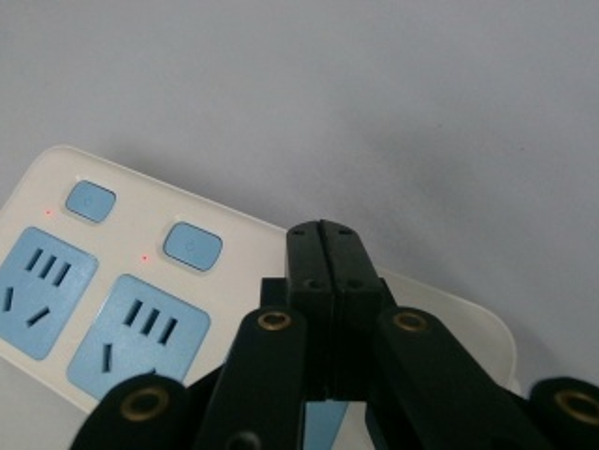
What's the distance from my viewpoint to the surface at (x=105, y=55)? Roughly is fine. Tell me briefly.
About 0.20 m from the camera.
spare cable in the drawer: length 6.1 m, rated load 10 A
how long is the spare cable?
The spare cable is 6.1 m long.
between the power strip at (x=94, y=300) and the surface at (x=146, y=66) which is further from camera
Tell me briefly.
the surface at (x=146, y=66)
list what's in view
power strip, black gripper, grey surface
How far back from the lens is the surface at (x=169, y=276)? Roughly is fine. Tell me briefly.
Somewhere near 0.12 m.
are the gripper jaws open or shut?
shut
How far away does the surface at (x=289, y=59) sit from the point where this was shot? Roughly is fine. Answer in a sentence.
I'd say 0.18 m.
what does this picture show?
A black gripper is held over a white power strip with blue sockets and switches, on a plain grey surface.
